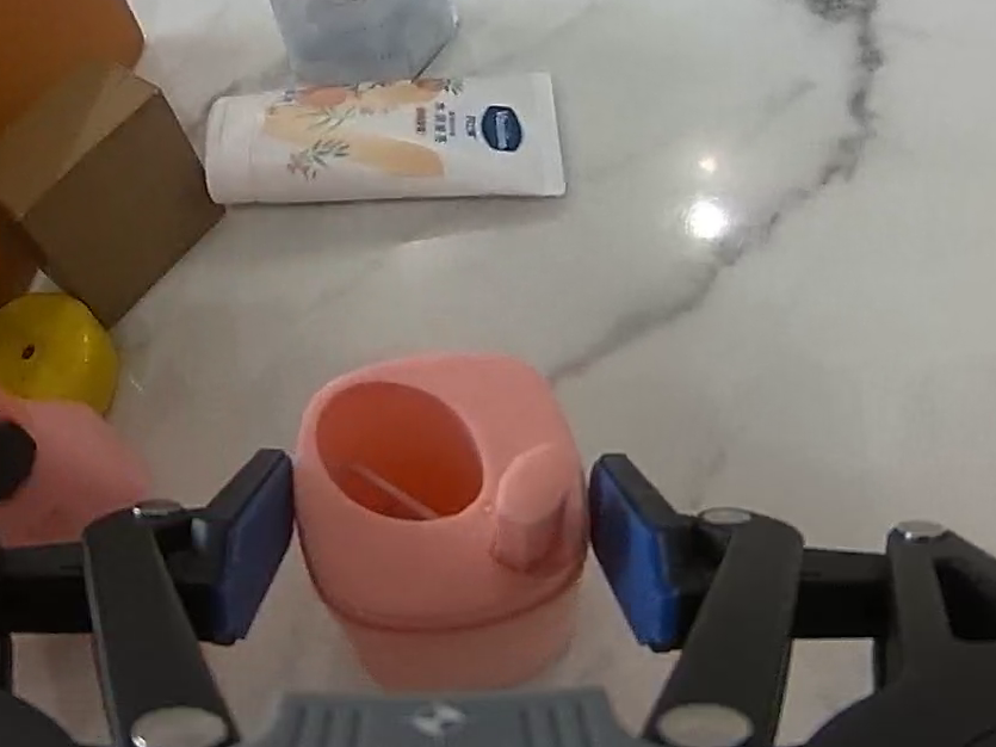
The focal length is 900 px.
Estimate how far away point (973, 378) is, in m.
0.205
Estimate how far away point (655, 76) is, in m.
0.292
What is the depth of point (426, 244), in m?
0.266
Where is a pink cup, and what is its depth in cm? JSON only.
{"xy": [435, 471], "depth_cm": 14.0}
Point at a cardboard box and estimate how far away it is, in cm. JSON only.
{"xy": [98, 171], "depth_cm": 24.2}
